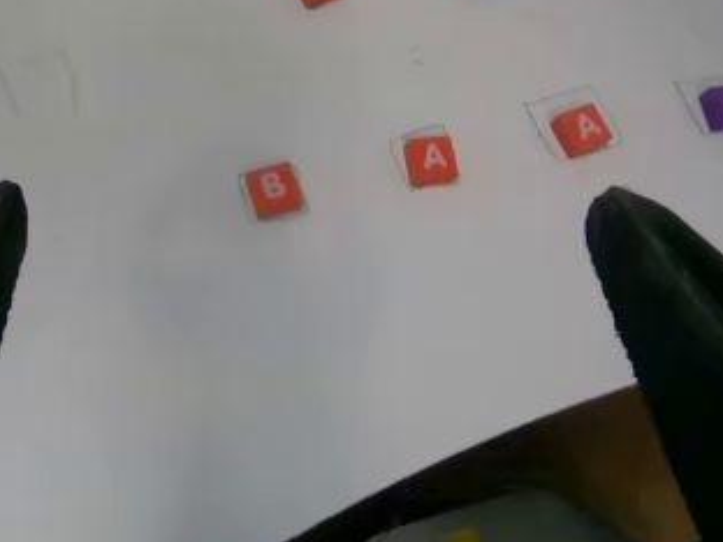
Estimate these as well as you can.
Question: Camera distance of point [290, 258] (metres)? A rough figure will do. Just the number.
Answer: 0.49

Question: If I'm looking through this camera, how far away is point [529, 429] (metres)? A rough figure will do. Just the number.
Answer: 0.50

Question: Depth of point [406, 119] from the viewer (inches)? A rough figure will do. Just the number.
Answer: 21

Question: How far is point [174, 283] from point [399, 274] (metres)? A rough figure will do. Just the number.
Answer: 0.15

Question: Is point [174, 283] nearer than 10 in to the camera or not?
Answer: Nope.

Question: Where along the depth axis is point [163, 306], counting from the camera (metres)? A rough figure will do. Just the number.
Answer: 0.46

